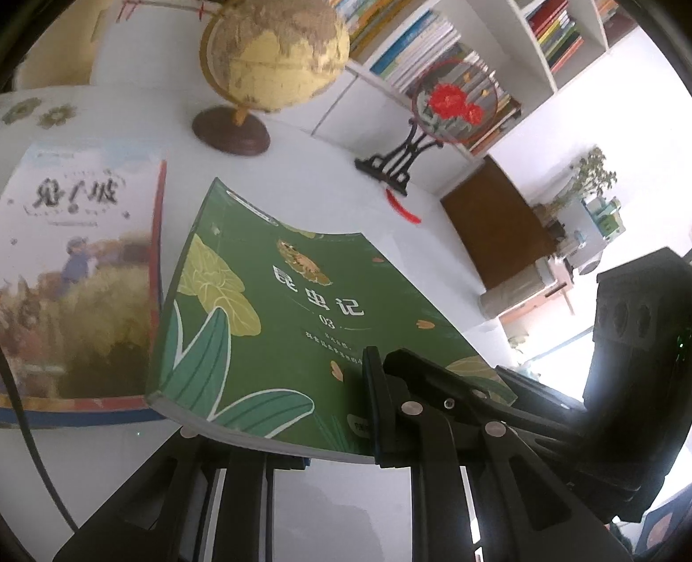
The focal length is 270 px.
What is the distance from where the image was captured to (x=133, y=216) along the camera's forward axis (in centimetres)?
15.8

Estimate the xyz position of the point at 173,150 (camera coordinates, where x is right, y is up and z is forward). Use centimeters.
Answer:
(-22.8, 17.5, 27.9)

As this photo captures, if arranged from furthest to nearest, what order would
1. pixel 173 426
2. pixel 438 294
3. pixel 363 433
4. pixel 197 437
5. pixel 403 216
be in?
pixel 403 216 → pixel 438 294 → pixel 173 426 → pixel 363 433 → pixel 197 437

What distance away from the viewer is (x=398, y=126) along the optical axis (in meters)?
0.57

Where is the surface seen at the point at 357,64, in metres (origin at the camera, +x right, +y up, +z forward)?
(0.024, 0.419, 0.404)

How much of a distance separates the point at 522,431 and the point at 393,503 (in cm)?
23.1

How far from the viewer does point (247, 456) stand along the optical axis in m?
0.06

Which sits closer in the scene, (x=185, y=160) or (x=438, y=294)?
(x=185, y=160)

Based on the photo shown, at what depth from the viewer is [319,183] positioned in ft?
1.44

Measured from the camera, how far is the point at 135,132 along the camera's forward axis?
248mm

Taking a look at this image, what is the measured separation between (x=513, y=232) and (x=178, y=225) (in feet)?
2.50

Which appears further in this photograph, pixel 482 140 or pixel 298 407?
pixel 482 140

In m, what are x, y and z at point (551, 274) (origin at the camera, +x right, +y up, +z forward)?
(0.449, 0.016, 0.470)

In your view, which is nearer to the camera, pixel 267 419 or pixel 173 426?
pixel 267 419

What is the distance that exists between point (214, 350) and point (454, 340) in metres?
0.13

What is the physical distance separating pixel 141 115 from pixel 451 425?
495 millimetres

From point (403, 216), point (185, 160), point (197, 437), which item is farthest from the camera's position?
point (403, 216)

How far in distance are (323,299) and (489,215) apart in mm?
741

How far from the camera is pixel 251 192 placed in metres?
0.33

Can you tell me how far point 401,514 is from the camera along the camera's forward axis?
8.29 inches

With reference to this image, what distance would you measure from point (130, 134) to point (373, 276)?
37.2 cm

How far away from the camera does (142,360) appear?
0.12 metres

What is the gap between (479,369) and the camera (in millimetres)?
132
